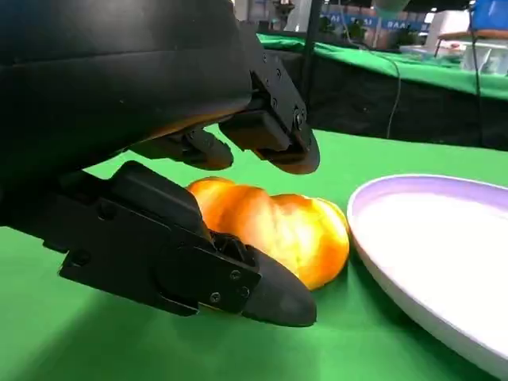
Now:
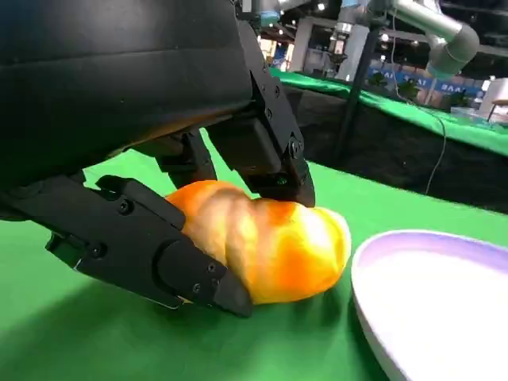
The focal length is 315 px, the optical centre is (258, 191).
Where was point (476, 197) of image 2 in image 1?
[432, 132]
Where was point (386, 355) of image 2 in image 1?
[389, 288]
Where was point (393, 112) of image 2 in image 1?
[348, 60]
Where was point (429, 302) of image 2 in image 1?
[410, 238]
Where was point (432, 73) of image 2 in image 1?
[377, 12]
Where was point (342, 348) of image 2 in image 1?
[348, 290]
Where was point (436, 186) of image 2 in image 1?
[394, 128]
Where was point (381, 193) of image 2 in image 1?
[350, 144]
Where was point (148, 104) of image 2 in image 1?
on the gripper
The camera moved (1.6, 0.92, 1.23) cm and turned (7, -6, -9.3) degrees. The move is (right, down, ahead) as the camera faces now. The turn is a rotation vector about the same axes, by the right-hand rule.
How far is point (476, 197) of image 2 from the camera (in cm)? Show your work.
Match in image 1: (432, 132)
Lens distortion: small
With the camera's turn undone = (432, 132) rotated by (-7, 6, 9.3) degrees = (480, 201)
Shift in x = 480 - 476 = 4 px, too small to triangulate
Estimated depth ≈ 73.7 cm
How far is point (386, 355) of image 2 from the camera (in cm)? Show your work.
Match in image 1: (389, 288)
Lens distortion: small
With the camera's turn undone = (389, 288) rotated by (-7, 6, 9.3) degrees = (415, 363)
Shift in x = 415 - 386 = 29 px
Pixels from centre = 415 - 258 = 157 px
Depth = (focal length × move right - pixels from centre × move ahead) / shift = (315 × 1.6 - 157 × 1.23) / 29 = (504 - 193.11) / 29 = 310.89 / 29 = 10.7 cm
